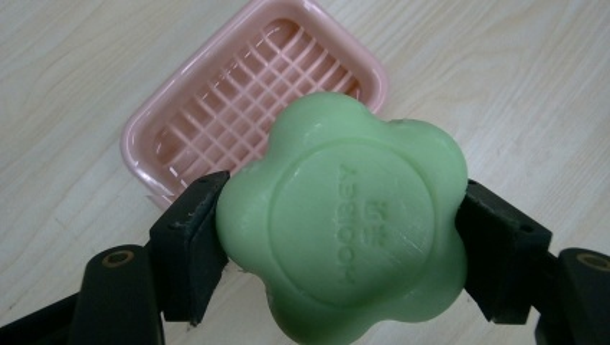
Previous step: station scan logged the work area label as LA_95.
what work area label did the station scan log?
LA_95
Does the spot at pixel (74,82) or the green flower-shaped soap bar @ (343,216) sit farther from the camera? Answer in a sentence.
Checking the spot at pixel (74,82) against the green flower-shaped soap bar @ (343,216), the farther from the camera turns out to be the spot at pixel (74,82).
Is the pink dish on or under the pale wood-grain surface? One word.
on
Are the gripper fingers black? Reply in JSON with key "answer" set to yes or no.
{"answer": "yes"}
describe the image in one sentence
A black two-fingered gripper holds a green flower-shaped bar of soap over a pale wood-grain surface, with a pink soap dish below.
